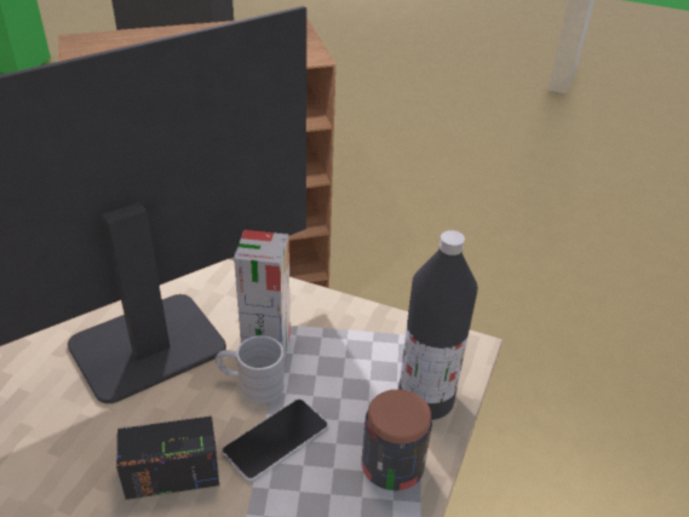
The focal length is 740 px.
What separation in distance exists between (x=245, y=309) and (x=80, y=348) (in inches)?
11.46

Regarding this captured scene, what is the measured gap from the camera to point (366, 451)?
99.0cm

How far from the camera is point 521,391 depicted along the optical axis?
2266 millimetres

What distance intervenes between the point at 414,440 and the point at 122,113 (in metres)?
0.559

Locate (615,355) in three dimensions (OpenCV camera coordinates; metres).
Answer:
(0.875, 0.314, 2.401)

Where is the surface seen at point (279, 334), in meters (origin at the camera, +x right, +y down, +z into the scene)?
(-0.101, 0.118, 1.142)

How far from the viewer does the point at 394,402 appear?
0.978 meters

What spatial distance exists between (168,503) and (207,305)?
1.284 ft

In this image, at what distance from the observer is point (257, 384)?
1.092 m

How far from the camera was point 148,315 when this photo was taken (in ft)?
3.699

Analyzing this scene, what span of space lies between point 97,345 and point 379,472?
1.680 ft

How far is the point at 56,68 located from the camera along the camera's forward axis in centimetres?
87.3

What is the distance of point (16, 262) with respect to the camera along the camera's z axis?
97.7 centimetres

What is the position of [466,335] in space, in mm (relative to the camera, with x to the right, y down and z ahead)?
(168, 107, 1023)

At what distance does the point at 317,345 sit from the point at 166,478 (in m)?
0.347

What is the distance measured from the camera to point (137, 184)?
3.356 ft

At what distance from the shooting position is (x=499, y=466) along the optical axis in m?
2.049
